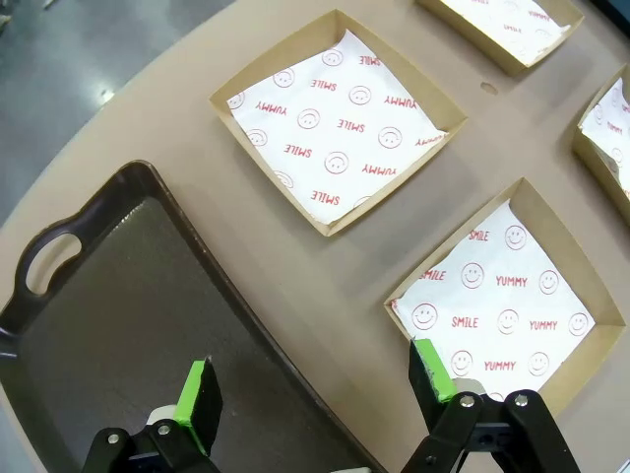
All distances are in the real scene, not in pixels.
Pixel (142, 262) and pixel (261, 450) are 170 millimetres apart.
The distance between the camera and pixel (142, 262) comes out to 260 millimetres.
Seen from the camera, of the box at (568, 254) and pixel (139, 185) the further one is pixel (139, 185).
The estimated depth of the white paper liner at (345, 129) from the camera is 259 millimetres.
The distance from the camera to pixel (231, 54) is 286 millimetres.
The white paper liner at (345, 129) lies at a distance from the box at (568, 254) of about 191 millimetres.
